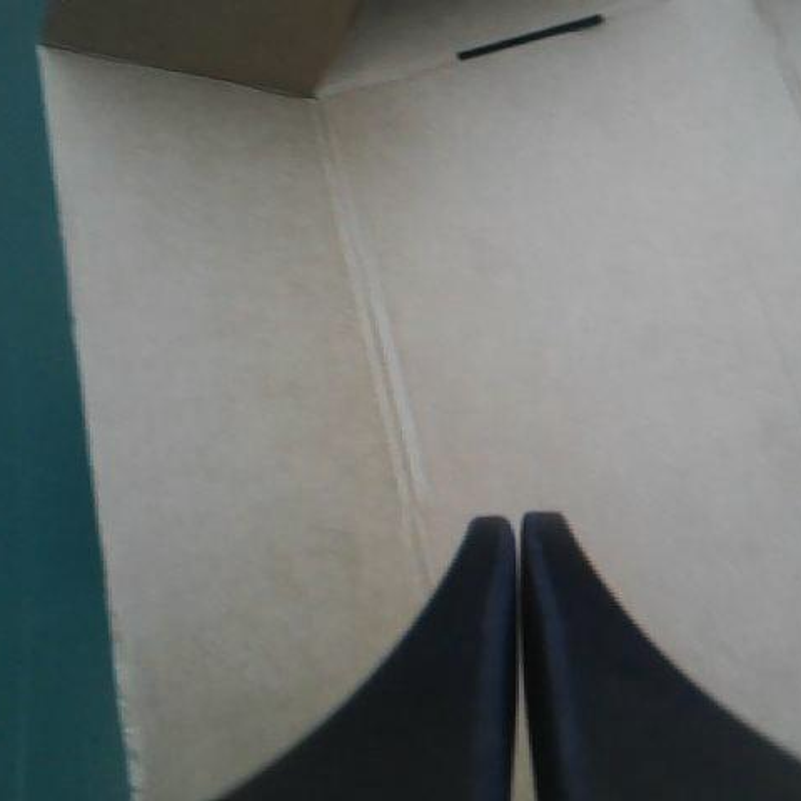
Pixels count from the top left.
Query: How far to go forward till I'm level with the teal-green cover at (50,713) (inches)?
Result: 4.9 inches from the fingertips.
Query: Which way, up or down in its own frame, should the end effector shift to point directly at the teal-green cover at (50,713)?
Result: Move the gripper down.
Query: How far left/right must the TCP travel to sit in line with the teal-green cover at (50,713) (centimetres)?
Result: I'd say 15.7 centimetres left.
